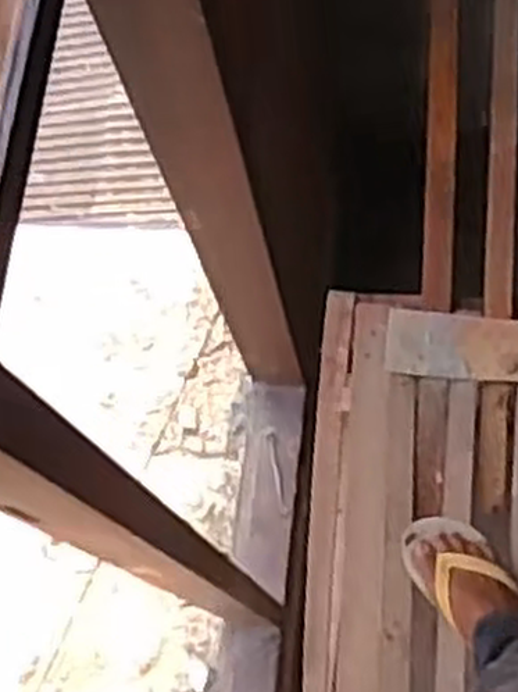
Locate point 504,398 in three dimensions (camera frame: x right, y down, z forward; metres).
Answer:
(0.334, 0.071, 1.446)

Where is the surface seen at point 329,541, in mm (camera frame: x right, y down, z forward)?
(109, 295, 1642)

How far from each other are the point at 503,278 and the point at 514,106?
27.4 cm

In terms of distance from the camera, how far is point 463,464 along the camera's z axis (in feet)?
4.69

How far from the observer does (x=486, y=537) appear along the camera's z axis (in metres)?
1.40

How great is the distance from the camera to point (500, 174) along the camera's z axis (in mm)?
1569

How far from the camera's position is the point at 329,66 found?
2.44m

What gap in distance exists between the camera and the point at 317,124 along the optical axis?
2.55 m

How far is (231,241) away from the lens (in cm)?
184.2

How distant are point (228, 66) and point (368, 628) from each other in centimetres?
75.4

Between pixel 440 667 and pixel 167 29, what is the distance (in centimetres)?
83.1

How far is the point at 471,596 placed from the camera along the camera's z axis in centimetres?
130.6

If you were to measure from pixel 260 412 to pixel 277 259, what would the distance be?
0.87 m

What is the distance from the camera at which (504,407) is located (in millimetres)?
1443

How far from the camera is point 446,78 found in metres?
1.57

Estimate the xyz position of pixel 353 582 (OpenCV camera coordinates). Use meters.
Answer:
(0.127, 0.313, 1.432)
